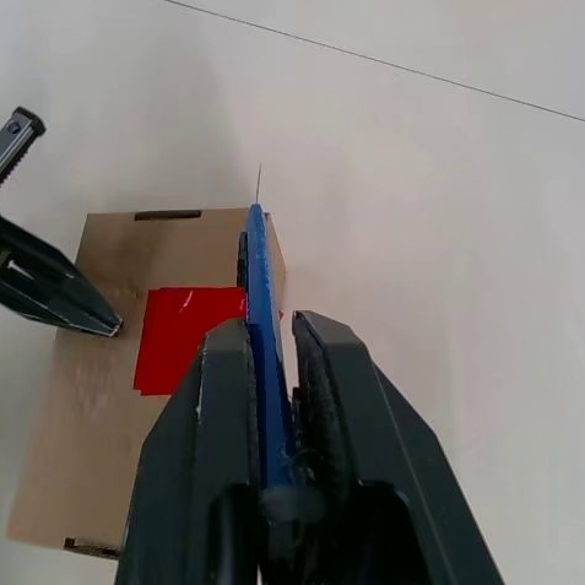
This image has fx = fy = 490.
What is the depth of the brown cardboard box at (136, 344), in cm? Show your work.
Actual size ~ 14.3 cm
Endpoints: (83, 552), (171, 213)
Size in pixels = sqrt((171 - 83)**2 + (552 - 213)**2) = 350 px
Depth = focal length * actual size / size in pixels = 490 * 14.3 / 350 = 20.0 cm
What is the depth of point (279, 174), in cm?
29.6
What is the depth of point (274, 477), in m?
0.07
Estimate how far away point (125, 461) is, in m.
0.18
